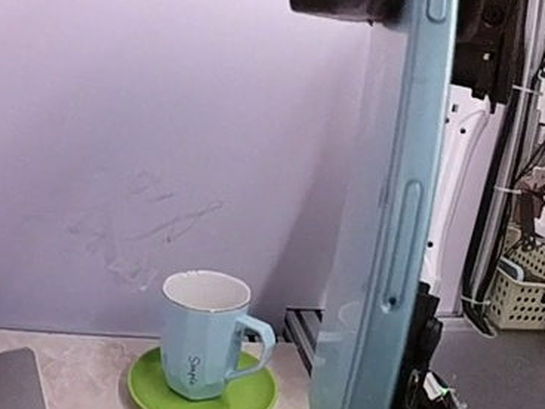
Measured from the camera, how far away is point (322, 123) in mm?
652

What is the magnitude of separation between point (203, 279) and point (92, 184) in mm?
205

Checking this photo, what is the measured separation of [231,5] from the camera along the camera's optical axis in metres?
0.586

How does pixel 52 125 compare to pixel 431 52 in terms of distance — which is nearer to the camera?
pixel 431 52

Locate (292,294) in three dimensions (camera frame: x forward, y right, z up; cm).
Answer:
(71.3, 2.8, -12.3)

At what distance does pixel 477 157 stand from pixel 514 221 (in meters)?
0.203

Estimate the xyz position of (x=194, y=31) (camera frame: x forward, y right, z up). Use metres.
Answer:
(0.585, -0.088, 0.202)

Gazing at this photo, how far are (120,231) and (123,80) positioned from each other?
0.613 feet

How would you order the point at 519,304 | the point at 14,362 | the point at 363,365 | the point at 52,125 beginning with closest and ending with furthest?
the point at 363,365, the point at 14,362, the point at 52,125, the point at 519,304

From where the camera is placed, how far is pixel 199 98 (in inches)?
23.97

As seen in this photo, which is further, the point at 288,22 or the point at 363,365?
the point at 288,22

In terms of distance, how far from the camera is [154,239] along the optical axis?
646mm

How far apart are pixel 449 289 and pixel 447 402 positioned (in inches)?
9.81

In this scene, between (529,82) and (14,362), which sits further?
(529,82)

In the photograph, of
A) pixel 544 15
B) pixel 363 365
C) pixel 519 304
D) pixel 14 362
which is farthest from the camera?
pixel 519 304

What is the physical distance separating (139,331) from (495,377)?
0.474m

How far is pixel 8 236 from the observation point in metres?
0.600

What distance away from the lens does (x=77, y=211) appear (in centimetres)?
61.3

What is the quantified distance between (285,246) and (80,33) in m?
0.372

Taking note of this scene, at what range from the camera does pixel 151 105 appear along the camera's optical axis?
59.8 cm

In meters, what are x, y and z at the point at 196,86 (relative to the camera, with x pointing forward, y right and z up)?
(0.604, -0.088, 0.139)

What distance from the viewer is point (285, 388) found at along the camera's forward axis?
1.760 feet

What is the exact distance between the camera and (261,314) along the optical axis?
2.333 feet
